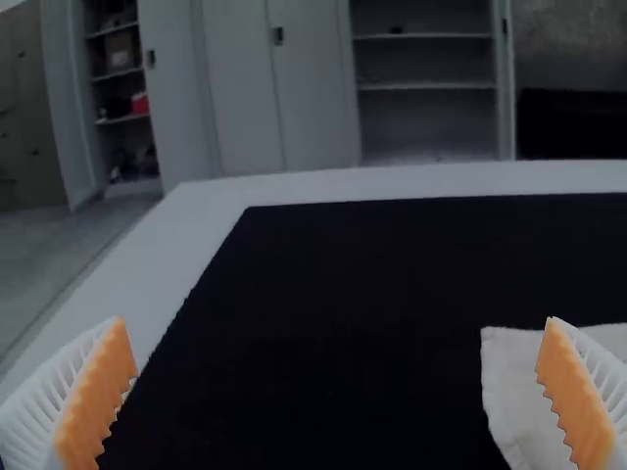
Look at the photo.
Find the difference in distance from the camera, the spot at pixel (197,159) versus the towel seen at (519,393). Report lengths in meters. A rough figure will do. Leave out the unit.
=> 3.2
Find the difference in distance from the camera, the spot at pixel (234,27) versus the spot at pixel (332,185). Report lengths in meters. A rough figure will do. Leave out the unit.
=> 2.3
Find the difference in distance from the camera, the spot at pixel (188,107) versus the spot at pixel (37,340). Report lengths in meters. A rough figure will do. Leave out the unit.
=> 2.8
If I drew a straight line from the spot at pixel (332,185) to the towel seen at (519,393), how long would it be in meters? A rough figure will do. Leave out the unit.
=> 0.7
Check whether the distance from the camera to the spot at pixel (190,109) exceeds 2 metres. (yes/no)
=> Yes
From the spot at pixel (234,27), how far is the spot at pixel (126,216) in meters? A rough figure will do. Leave out the unit.
=> 1.5
What's the range from the camera to the spot at pixel (126,216) in meters? A rough figure will do. Leave out the unit.
=> 3.4
Judging from the image, how far is the spot at pixel (188,107) from the spot at pixel (197,159) in meters? A rough figure will do. Leave out the unit.
=> 0.4
